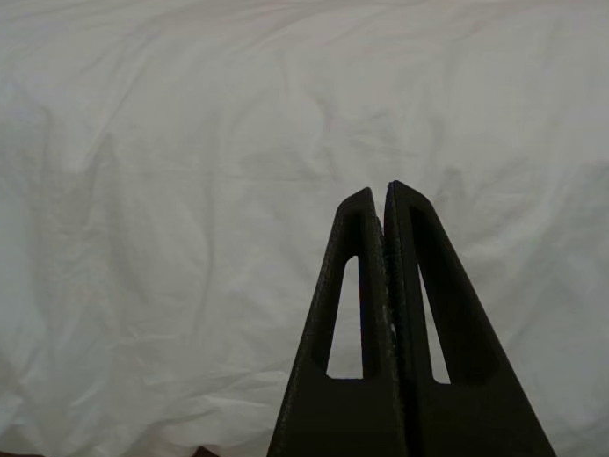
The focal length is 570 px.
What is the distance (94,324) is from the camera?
512 millimetres

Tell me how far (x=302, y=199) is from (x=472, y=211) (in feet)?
0.44

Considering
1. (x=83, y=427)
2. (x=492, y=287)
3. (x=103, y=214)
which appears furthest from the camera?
(x=83, y=427)

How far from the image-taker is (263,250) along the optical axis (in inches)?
17.99

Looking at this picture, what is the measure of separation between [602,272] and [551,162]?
0.10 m

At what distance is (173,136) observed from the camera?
473mm

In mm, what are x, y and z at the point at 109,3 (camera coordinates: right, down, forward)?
(-214, -248, 641)

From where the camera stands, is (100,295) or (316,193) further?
(100,295)

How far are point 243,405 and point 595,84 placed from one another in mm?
396

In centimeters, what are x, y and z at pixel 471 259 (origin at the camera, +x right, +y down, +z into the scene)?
(13.2, 2.5, 44.1)

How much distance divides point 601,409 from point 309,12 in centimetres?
45.2

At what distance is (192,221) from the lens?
1.526 feet

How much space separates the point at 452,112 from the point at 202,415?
1.067ft

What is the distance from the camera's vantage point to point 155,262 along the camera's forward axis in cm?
47.3

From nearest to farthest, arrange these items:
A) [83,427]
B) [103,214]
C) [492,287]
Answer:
[492,287]
[103,214]
[83,427]

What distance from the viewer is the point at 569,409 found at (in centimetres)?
45.7

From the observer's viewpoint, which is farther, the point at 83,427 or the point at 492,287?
the point at 83,427

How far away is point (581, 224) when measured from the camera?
0.44 meters

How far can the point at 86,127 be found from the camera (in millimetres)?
478

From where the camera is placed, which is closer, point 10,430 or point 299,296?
point 299,296

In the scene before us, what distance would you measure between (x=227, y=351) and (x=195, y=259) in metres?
0.08

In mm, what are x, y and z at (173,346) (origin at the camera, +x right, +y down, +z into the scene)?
(-107, 98, 477)

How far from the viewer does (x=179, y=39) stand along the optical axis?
54.2 cm
